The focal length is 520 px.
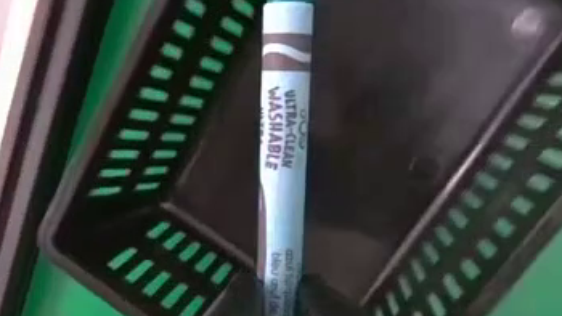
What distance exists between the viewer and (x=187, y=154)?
0.19 meters

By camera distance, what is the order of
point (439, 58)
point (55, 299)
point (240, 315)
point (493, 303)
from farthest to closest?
point (55, 299)
point (439, 58)
point (493, 303)
point (240, 315)

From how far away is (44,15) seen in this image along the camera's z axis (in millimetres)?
183

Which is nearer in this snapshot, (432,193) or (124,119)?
(124,119)

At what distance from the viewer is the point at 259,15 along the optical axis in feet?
0.59

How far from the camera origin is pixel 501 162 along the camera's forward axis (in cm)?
15.8

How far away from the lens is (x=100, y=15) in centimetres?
18.9

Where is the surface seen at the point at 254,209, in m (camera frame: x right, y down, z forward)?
(-0.010, 0.019, 0.190)

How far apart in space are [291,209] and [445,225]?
9.0 centimetres

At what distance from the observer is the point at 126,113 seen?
0.15 meters

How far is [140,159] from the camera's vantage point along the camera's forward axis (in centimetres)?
16.8

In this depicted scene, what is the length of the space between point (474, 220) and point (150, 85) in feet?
0.33

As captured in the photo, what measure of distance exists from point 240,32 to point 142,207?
7.0 cm

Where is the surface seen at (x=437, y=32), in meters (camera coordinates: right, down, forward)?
(0.048, -0.039, 0.172)

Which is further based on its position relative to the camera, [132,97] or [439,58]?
[439,58]

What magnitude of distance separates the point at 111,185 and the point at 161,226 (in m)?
0.03

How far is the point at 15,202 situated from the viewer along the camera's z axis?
19.8cm

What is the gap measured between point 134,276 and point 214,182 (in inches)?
2.05

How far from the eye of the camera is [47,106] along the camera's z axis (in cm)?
18.9

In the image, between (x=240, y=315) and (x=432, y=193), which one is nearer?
(x=240, y=315)

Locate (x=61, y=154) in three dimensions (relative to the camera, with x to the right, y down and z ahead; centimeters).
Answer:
(-8.7, -0.1, 20.1)

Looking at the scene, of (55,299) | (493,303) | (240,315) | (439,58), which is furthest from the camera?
(55,299)

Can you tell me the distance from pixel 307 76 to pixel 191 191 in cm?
11.1
